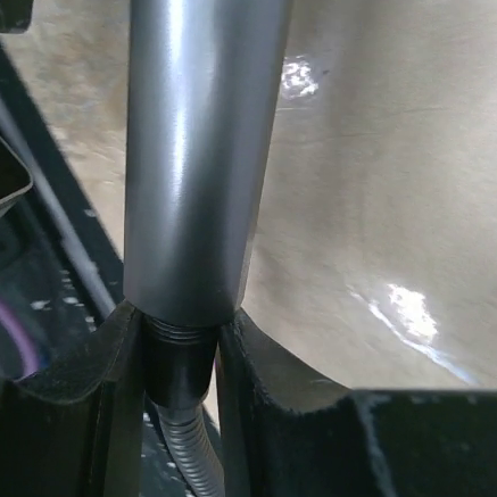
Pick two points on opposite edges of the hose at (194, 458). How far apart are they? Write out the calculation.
Actual size ~ 1.2 cm
Edge pixels: (176, 464), (214, 452)
Size in the image = sqrt((214 - 176)**2 + (464 - 452)**2) = 40 px
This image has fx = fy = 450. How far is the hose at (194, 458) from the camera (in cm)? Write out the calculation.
Depth = focal length * actual size / size in the image = 450 * 1.2 / 40 = 13.5 cm
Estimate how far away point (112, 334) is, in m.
0.102
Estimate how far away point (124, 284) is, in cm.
11.9
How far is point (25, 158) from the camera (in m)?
0.242
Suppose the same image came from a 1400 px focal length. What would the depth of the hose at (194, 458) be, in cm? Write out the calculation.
Depth = focal length * actual size / size in the image = 1400 * 1.2 / 40 = 42.0 cm
